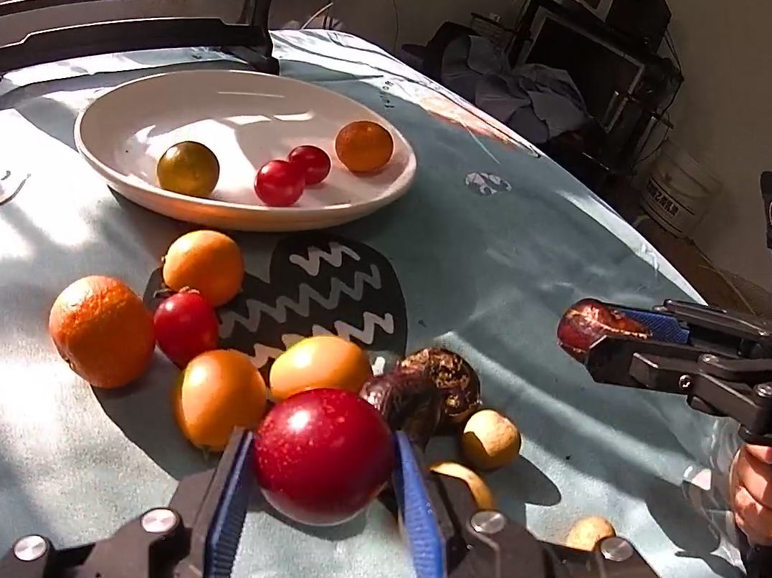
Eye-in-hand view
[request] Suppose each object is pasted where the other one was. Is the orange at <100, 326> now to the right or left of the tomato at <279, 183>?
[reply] Right.
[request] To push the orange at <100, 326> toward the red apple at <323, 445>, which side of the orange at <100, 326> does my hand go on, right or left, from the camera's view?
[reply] Left.
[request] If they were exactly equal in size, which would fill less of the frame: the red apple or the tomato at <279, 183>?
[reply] The tomato.
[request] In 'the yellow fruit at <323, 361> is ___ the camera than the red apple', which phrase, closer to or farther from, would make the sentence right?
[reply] Farther from.
